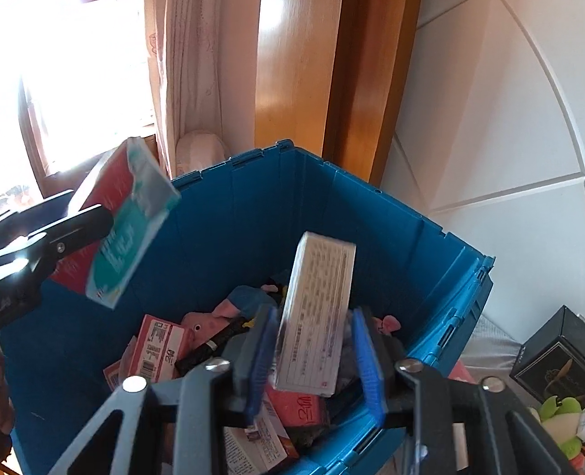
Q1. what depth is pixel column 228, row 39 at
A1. 42.2 in

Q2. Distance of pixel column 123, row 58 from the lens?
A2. 40.4 in

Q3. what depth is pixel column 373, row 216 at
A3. 17.0 in

